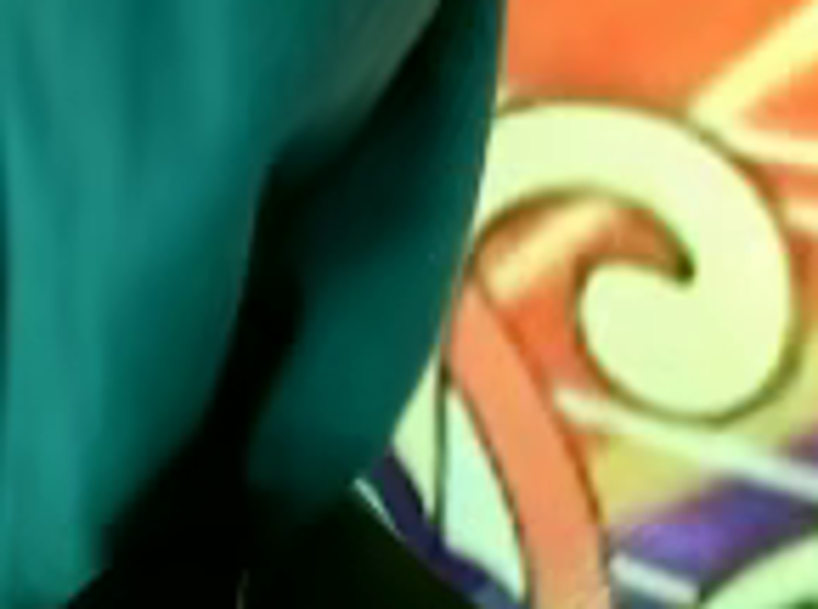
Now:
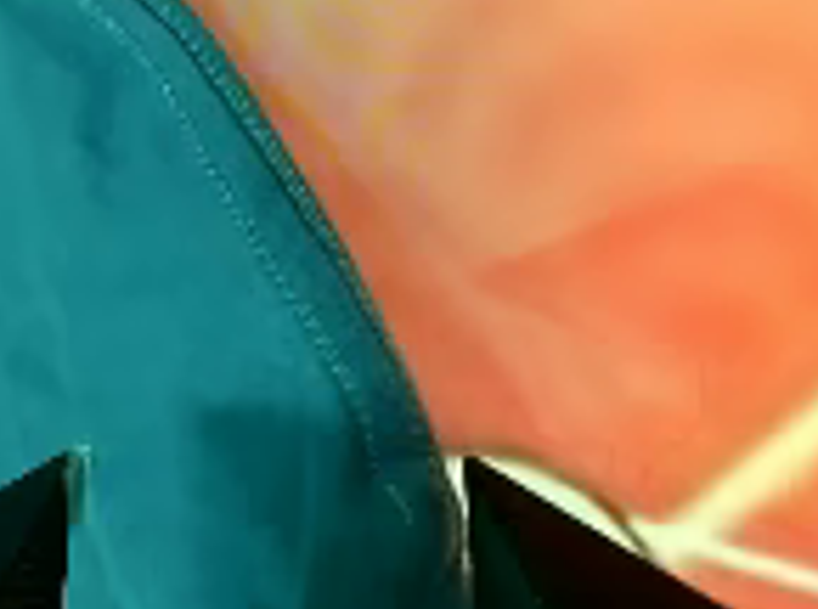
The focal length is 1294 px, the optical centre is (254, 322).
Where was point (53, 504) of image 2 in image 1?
on the gripper
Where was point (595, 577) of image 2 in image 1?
on the gripper
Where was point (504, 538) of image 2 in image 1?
on the gripper
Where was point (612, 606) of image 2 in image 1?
on the gripper
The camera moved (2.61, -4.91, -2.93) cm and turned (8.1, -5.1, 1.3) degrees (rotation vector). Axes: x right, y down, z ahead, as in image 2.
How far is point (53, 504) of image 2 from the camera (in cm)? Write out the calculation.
Match in image 1: it moves with the camera, so can't triangulate
Depth by eye ~ 17.9 cm
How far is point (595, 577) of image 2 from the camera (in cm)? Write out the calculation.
Match in image 1: it moves with the camera, so can't triangulate
Depth by eye ~ 15.4 cm
